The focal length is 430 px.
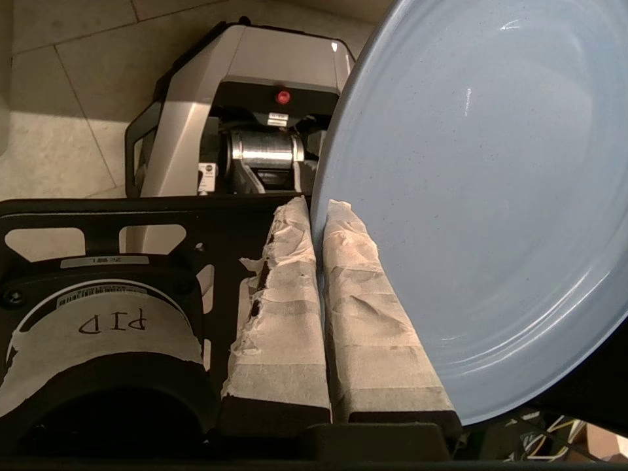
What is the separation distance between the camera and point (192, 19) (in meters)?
0.934

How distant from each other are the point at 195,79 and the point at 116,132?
1.007ft

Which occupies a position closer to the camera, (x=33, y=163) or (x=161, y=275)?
(x=161, y=275)

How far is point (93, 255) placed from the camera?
211 millimetres

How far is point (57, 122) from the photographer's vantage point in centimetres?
88.8

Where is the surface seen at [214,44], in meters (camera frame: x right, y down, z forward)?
(-0.181, -0.344, 0.755)

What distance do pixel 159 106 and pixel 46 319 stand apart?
67.5 cm

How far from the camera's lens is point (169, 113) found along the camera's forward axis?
771 mm

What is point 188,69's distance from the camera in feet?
2.487

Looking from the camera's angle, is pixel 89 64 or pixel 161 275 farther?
pixel 89 64

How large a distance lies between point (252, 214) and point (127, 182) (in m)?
0.679

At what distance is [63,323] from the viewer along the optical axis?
0.577ft

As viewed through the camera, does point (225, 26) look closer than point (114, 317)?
No

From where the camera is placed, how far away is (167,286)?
0.218 meters

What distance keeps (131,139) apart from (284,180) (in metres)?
0.331

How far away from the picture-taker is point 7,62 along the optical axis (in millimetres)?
751

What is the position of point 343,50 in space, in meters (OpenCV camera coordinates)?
(0.058, -0.374, 0.870)
